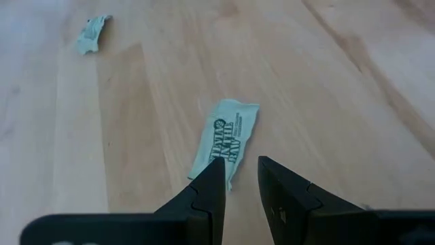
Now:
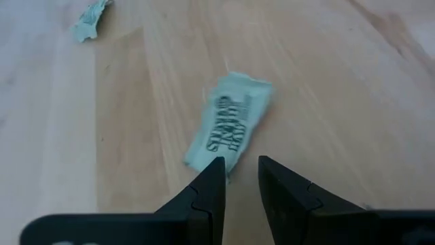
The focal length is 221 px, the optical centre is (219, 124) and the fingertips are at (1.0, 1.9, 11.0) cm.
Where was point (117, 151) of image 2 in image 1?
[122, 157]
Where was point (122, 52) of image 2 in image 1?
[122, 65]
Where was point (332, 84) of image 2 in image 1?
[307, 97]
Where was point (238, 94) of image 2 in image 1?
[232, 116]
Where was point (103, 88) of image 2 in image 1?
[107, 98]
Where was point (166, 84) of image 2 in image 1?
[166, 96]
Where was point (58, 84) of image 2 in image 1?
[63, 93]
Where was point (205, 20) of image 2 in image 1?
[198, 39]
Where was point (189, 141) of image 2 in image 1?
[193, 157]
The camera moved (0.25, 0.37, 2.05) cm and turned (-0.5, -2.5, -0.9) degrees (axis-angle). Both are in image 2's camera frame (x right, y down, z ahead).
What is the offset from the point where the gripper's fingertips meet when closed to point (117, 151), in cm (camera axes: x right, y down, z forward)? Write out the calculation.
In image 1: (122, 157)
Lens distortion: small
With the camera's turn undone = (122, 157) rotated by (0.5, 2.5, 0.9) degrees = (133, 153)
Shift in x = 133 − 117 = 16 px
Pixels from centre = 133 − 219 = -86 px
Depth = (focal length × move right − pixels from centre × move ahead) / shift = (221 × 0.25 − (-86) × 2.05) / 16 = (55.25 − (-176.3)) / 16 = 231.55 / 16 = 14.5 cm
Right of the camera = (x − centre x) × depth / focal length = (117 − 219) × 14.5 / 221 = -6.7 cm
Down from the camera = (y − centre y) × depth / focal length = (151 − 124) × 14.5 / 221 = 1.8 cm
Offset = (right, down, depth) − fingertips = (-6.7, 1.8, 14.5) − (1.0, 1.9, 11.0) = (-7.7, -0.1, 3.5) cm
Would closing now pinch that exact spot? no
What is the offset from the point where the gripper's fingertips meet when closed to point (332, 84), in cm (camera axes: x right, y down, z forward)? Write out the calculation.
In image 1: (307, 97)
Lens distortion: small
With the camera's turn undone = (307, 97) rotated by (0.5, 2.5, 0.9) degrees = (319, 96)
Shift in x = 319 − 332 = -13 px
Pixels from centre = 319 − 219 = 100 px
Depth = (focal length × move right − pixels from centre × move ahead) / shift = (221 × 0.25 − 100 × 2.05) / (-13) = (55.25 − 205) / (-13) = -149.75 / (-13) = 11.5 cm
Right of the camera = (x − centre x) × depth / focal length = (332 − 219) × 11.5 / 221 = 5.9 cm
Down from the camera = (y − centre y) × depth / focal length = (84 − 124) × 11.5 / 221 = -2.1 cm
Offset = (right, down, depth) − fingertips = (5.9, -2.1, 11.5) − (1.0, 1.9, 11.0) = (4.9, -4.0, 0.5) cm
Would closing now pinch that exact spot? no
